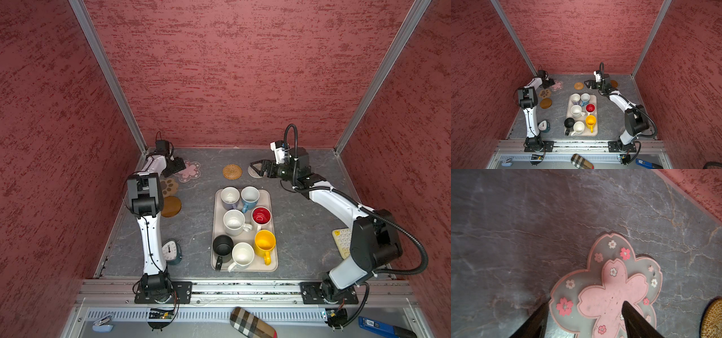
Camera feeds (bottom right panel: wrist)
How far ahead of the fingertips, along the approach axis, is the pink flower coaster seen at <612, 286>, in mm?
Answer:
approx. 27 millimetres
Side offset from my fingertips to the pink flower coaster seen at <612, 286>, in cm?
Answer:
3.5 centimetres to the right
